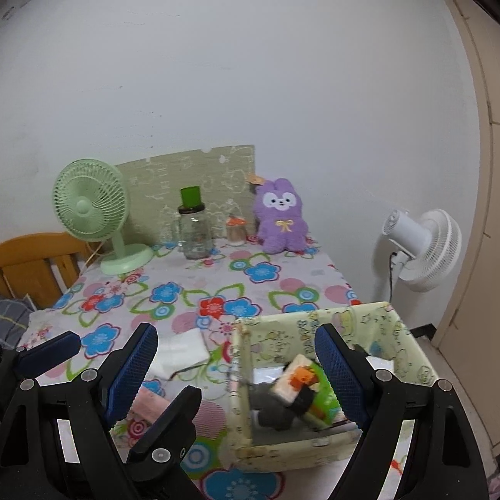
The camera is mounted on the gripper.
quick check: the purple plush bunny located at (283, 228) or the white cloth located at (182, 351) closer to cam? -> white cloth
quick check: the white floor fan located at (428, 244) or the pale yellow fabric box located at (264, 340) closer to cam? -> pale yellow fabric box
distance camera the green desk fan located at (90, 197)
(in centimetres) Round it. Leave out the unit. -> 45
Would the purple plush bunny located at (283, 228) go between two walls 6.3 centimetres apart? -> no
